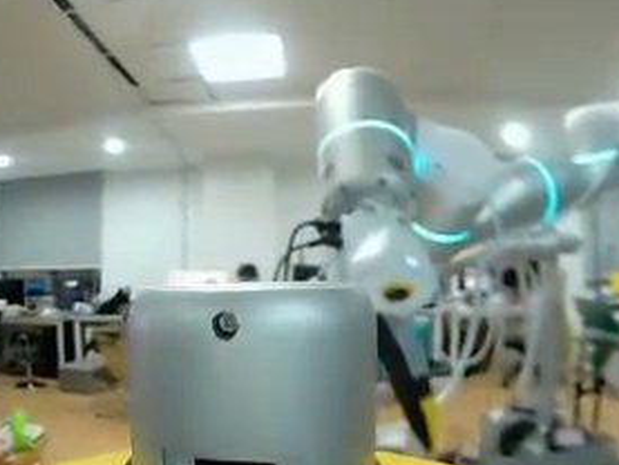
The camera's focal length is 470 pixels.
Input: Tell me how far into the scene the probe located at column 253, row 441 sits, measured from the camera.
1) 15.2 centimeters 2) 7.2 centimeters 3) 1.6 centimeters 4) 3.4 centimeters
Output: 2) 7.2 centimeters
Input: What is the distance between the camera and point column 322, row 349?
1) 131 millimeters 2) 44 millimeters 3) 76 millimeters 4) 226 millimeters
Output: 3) 76 millimeters
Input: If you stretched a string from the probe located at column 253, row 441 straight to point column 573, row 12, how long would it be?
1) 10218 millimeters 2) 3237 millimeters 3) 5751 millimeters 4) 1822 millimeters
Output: 2) 3237 millimeters
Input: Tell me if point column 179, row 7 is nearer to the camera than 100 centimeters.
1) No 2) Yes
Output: 1) No
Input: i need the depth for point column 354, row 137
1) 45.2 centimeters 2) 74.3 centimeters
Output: 1) 45.2 centimeters
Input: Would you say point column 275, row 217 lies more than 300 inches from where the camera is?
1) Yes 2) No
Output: 2) No
